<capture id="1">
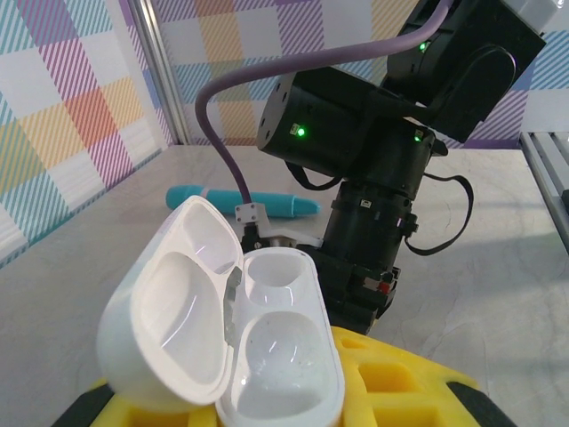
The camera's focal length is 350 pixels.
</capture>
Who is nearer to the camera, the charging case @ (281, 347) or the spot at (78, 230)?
charging case @ (281, 347)
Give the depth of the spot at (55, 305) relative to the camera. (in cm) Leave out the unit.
41.7
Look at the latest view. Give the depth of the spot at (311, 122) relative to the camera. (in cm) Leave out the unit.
21.8
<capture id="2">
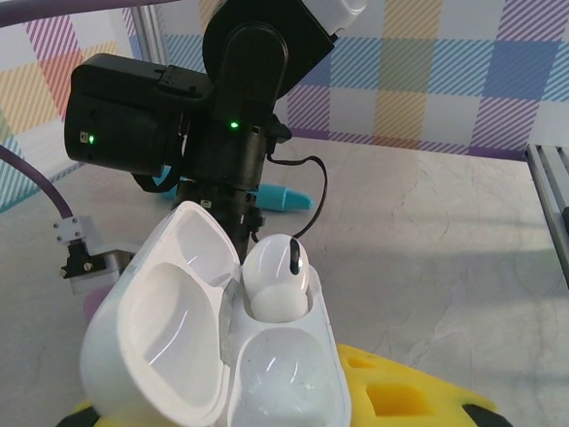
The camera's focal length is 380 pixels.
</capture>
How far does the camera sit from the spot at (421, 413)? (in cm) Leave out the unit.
6.4
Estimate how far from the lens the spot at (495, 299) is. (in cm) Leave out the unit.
36.6
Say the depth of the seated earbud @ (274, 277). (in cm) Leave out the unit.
8.0
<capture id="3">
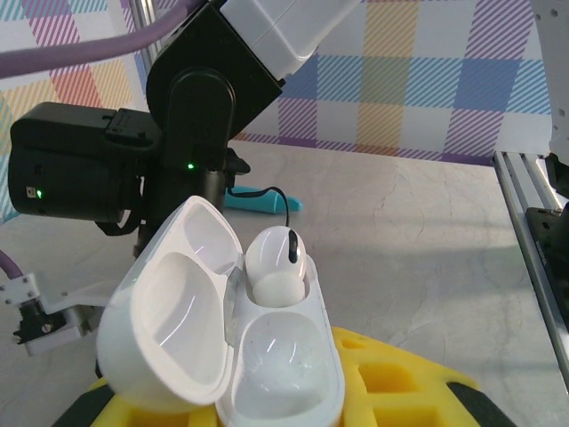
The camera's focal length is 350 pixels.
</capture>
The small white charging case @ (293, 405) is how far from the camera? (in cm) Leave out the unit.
5.9
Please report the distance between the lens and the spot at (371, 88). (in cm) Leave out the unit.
68.2
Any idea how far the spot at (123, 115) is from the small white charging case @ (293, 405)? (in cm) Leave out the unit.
21.3
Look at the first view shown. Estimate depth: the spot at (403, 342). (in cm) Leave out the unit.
31.0
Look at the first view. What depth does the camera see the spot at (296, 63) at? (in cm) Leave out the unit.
17.3
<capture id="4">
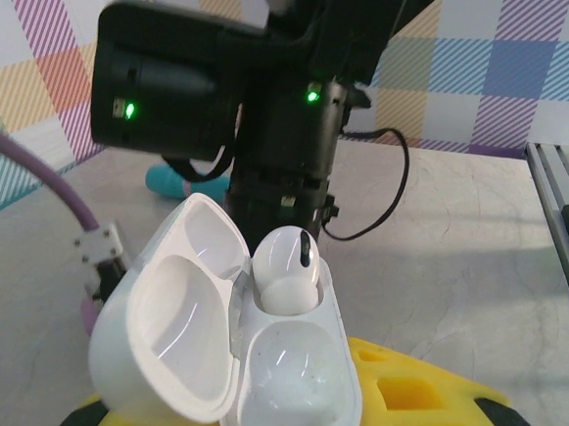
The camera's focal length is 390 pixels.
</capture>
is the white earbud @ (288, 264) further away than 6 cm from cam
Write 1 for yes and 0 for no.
1
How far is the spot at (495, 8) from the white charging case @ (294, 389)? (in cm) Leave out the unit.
69.3
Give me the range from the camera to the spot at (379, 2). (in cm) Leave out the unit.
14.8
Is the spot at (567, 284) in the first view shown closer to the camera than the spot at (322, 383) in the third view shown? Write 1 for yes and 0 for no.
0
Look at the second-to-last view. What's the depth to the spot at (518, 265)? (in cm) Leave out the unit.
40.0
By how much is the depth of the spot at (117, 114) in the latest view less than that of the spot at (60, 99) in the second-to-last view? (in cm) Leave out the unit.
44.7
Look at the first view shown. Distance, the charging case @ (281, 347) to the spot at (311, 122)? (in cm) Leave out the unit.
17.0
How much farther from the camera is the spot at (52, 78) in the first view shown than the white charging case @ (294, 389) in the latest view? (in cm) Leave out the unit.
51.9
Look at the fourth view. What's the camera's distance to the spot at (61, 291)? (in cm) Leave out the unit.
40.0
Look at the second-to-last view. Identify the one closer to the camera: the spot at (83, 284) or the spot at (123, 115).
spot at (123, 115)
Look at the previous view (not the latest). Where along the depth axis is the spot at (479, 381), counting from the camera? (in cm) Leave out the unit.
28.9
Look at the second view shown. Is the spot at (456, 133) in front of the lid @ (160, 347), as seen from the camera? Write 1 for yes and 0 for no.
0
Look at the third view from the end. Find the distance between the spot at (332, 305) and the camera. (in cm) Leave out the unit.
36.7
